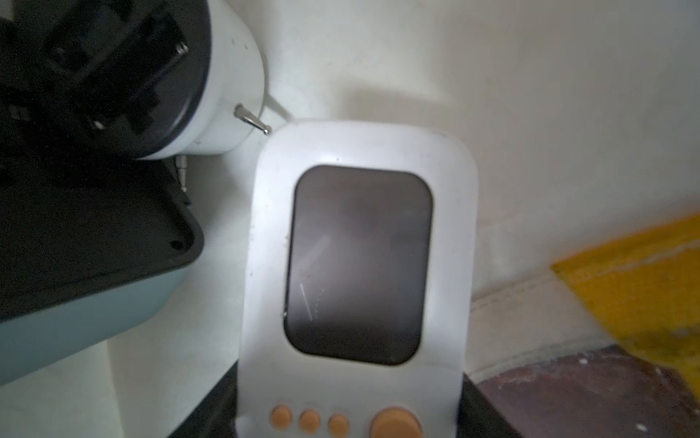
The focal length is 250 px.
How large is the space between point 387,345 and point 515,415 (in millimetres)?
90

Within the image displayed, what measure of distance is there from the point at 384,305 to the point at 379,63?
0.295ft

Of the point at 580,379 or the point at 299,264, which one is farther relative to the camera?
the point at 580,379

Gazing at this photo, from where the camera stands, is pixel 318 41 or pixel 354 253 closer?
pixel 354 253

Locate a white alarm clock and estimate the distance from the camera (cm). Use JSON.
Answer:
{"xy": [360, 265], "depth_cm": 7.1}

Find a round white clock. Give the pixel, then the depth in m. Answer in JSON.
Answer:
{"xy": [212, 86], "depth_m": 0.085}

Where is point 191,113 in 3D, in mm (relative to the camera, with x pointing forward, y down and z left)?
(84, -34, 52)

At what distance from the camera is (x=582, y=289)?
4.14 inches

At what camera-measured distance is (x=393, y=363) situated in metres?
0.070

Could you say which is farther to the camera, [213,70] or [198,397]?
[198,397]

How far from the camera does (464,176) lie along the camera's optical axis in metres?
0.071

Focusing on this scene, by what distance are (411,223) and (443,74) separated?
0.222ft

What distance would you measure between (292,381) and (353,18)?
12.9 centimetres

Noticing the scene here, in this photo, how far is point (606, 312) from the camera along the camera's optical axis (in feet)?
0.339

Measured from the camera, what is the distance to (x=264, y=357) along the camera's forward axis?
2.82 inches

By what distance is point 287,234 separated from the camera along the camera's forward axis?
0.073 meters

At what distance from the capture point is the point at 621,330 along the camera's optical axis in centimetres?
10.2

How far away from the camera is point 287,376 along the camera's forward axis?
0.071 metres

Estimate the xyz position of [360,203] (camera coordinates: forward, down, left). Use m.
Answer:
(0.072, -0.004, -0.005)
